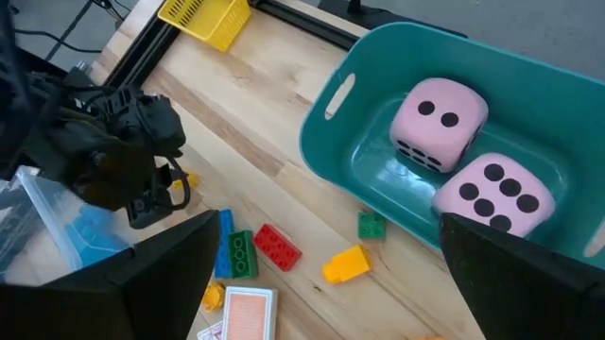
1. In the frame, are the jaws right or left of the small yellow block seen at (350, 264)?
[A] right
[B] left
B
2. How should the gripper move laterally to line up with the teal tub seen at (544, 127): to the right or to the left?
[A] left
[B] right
B
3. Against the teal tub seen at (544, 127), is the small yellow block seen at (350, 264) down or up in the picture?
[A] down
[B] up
A
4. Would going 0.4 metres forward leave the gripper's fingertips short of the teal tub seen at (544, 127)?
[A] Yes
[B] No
B
